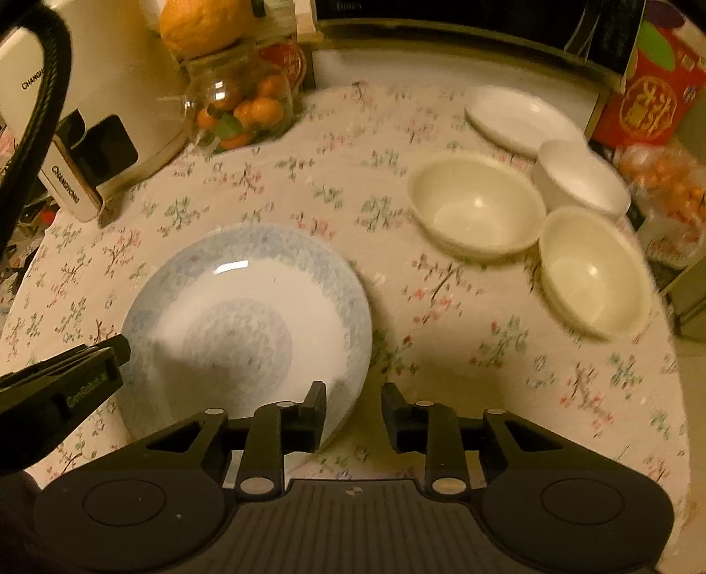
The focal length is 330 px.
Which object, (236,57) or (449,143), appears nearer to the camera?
(236,57)

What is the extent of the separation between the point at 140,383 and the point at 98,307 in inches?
5.05

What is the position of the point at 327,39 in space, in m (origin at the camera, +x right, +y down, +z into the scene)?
(-0.041, -0.395, 0.354)

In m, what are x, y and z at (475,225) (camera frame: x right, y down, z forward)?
(0.105, -0.074, 0.266)

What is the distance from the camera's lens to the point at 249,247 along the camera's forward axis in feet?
0.747

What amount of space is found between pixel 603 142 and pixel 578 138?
0.321 metres

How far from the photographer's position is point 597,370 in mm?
201

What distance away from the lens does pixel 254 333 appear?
0.212m

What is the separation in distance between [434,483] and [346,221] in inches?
9.56

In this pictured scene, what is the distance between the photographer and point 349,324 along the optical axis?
197 mm

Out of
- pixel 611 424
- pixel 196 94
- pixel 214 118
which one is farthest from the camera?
pixel 214 118

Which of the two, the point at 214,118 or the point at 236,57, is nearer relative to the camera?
the point at 236,57

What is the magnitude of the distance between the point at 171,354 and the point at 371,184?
22.8cm

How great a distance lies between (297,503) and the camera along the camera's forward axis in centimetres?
5.1

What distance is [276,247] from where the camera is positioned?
0.226 meters

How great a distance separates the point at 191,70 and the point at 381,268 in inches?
11.74

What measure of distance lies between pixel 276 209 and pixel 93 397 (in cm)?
21.9

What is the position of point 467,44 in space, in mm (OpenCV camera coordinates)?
(162, -386, 335)

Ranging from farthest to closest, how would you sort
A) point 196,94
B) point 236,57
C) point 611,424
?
point 196,94 > point 236,57 > point 611,424

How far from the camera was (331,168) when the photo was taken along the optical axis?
0.305 meters

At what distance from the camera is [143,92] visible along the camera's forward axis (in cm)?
24.6

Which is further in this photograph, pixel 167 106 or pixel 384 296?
pixel 167 106

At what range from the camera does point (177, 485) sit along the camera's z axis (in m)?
0.050
